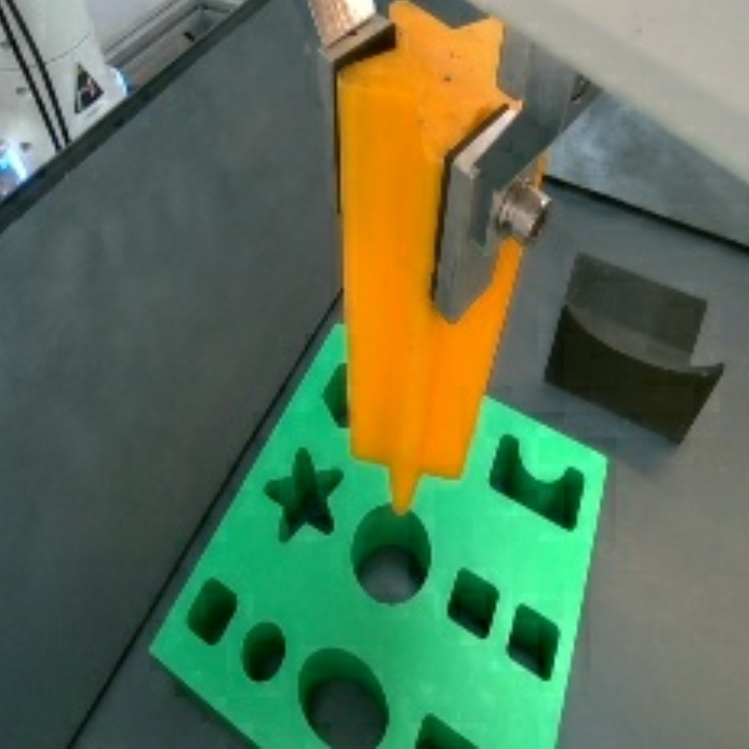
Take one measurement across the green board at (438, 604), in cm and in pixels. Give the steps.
Actual size ≈ 22.8 cm
Edges: (235, 503), (568, 670)
Apparent size = √((568 - 235)² + (670 - 503)²) = 373 px
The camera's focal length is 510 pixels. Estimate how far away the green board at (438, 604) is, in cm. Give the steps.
Distance from the camera = focal length × actual size / apparent size = 510 × 22.8 / 373 = 31.2 cm
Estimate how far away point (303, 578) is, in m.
0.328
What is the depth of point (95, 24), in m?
0.872
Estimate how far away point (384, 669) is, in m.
0.299
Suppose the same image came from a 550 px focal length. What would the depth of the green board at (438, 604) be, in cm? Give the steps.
Distance from the camera = focal length × actual size / apparent size = 550 × 22.8 / 373 = 33.6 cm
